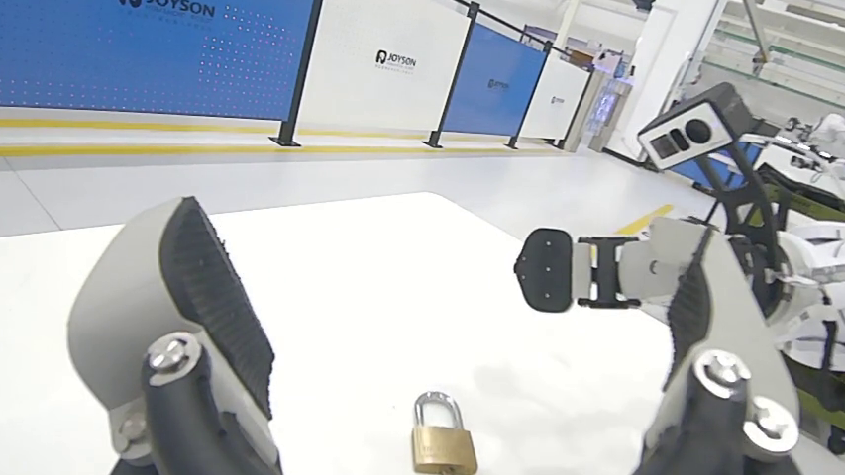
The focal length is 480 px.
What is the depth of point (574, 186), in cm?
411.4
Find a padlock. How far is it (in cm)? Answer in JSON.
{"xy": [442, 450], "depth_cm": 33.0}
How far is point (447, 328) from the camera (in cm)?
50.1
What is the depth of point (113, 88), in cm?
188.0
